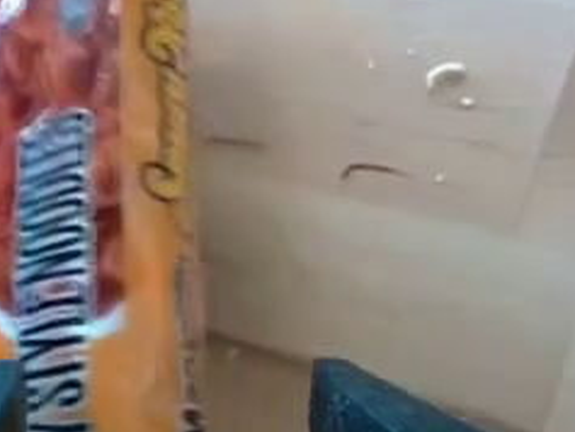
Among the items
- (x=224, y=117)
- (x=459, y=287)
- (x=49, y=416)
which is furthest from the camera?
(x=224, y=117)

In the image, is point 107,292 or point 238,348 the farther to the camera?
point 238,348

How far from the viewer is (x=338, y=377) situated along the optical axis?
4.02 inches

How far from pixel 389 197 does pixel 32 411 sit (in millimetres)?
82

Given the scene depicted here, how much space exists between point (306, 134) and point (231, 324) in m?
0.04

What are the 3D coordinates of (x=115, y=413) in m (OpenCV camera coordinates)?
(-0.024, 0.028, 0.107)

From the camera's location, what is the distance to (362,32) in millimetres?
172

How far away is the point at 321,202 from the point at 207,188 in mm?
26

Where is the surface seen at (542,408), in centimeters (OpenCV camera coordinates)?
(4.1, 3.2, 14.0)

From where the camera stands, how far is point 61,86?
131mm

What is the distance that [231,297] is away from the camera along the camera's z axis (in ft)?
0.54

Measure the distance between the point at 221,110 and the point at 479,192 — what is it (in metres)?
0.06

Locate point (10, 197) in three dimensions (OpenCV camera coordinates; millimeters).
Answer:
(-46, -3, 127)

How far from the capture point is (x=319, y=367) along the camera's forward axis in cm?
10.8

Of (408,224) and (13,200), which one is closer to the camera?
(13,200)

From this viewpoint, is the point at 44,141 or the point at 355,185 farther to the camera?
the point at 355,185

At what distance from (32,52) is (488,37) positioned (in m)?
0.09

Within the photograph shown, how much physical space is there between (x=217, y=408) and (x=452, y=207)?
59 mm

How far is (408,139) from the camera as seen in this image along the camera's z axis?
0.532ft

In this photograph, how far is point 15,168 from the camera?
0.423 feet

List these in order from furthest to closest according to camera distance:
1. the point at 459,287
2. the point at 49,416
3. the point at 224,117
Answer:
the point at 224,117 → the point at 459,287 → the point at 49,416

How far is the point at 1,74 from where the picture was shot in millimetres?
139

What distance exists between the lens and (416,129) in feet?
0.53
